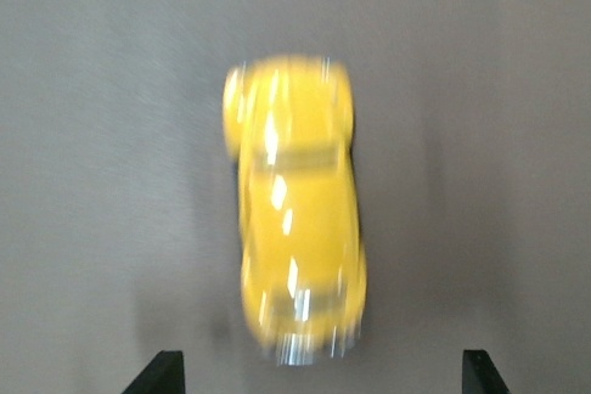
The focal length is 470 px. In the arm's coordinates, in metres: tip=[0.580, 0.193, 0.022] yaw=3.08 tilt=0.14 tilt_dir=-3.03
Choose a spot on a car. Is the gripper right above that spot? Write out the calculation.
Car: pixel (296, 213)
Going straight down, the gripper lands at: (319, 326)
Offset right in the picture ≈ -0.008 m
Offset up in the picture ≈ 0.052 m
Picture right, in the arm's axes = (cos(yaw), sin(yaw)) = (cos(3.08), sin(3.08)) = (-0.998, 0.062)
Picture up, in the arm's axes = (-sin(yaw), cos(yaw)) = (-0.062, -0.998)
Move = offset right · picture right + offset up · picture up = -0.008 · (-0.998, 0.062) + 0.052 · (-0.062, -0.998) = (0.005, -0.052) m
New position = tip + move = (0.580, 0.193) + (0.005, -0.052) = (0.585, 0.141) m
Distance to move = √(0.005² + (-0.052)²) = 0.052 m
Lined up (within 0.02 m)? 0.052 ≥ 0.02, so no
